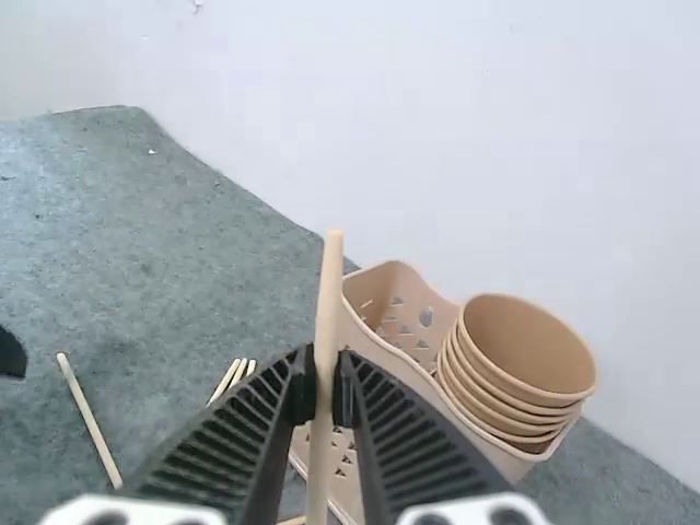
Q1. Who's closer to the camera, the basket at [386, 308] or the pale wall at [459, 120]? Answer in a sentence.
A1. Checking the basket at [386, 308] against the pale wall at [459, 120], the one with less depth is the basket.

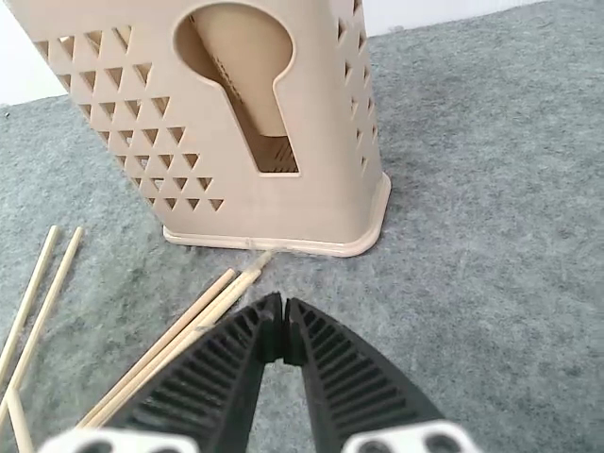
Q2. Who's closer to the camera, the surface at [28, 50] or the basket at [256, 180]? Answer in a sentence.
A2. Checking the surface at [28, 50] against the basket at [256, 180], the one with less depth is the basket at [256, 180].

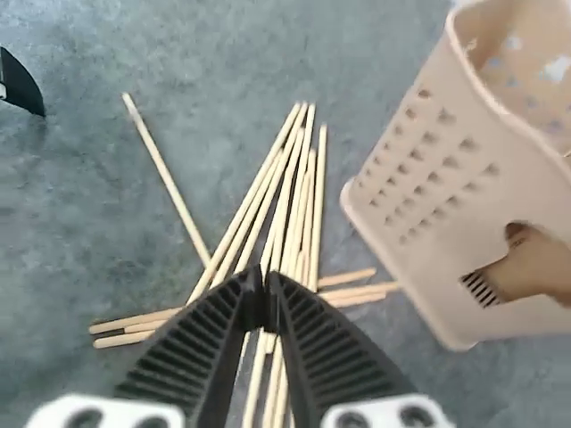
Q3. Who's closer to the camera, the basket at [427, 178] or the chopsticks at [291, 195]? Answer in a sentence.
A3. Checking the basket at [427, 178] against the chopsticks at [291, 195], the one with less depth is the basket.

